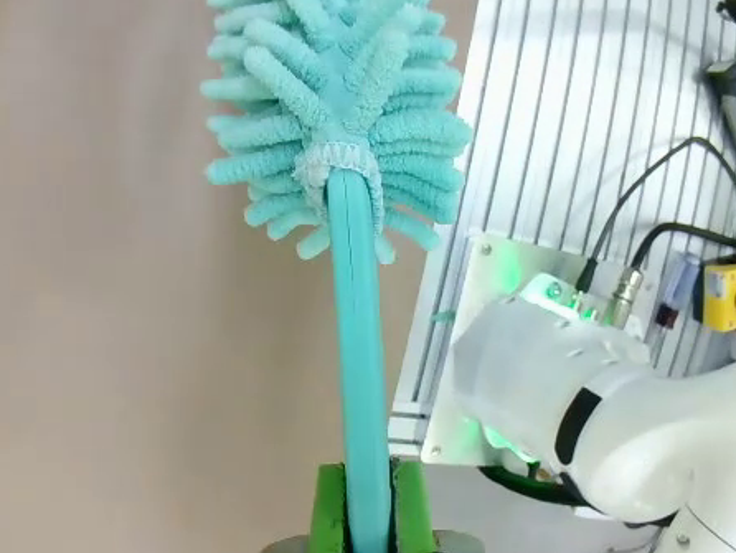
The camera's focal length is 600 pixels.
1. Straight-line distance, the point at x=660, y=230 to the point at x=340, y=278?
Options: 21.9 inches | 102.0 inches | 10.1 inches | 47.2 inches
21.9 inches
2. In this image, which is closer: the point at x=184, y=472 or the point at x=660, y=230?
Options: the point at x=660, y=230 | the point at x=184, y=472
the point at x=184, y=472
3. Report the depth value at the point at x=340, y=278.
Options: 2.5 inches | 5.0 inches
5.0 inches
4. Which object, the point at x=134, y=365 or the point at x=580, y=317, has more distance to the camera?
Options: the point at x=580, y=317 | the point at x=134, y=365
the point at x=580, y=317
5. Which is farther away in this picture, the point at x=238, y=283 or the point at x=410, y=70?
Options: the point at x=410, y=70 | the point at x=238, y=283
the point at x=238, y=283
